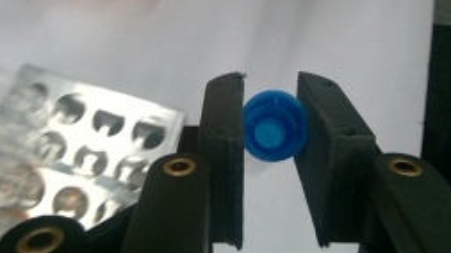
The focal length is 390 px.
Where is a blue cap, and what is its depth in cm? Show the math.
Position in the image: (275, 125)
Endpoints: (275, 89), (275, 161)
Size in the image = 161 − 89 = 72 px
Actual size ≈ 1.7 cm
Distance = focal length × actual size ÷ size in the image = 390 × 1.7 ÷ 72 = 9.2 cm
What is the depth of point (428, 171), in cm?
7.0
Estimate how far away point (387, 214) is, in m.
0.06
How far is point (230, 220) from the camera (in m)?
0.08
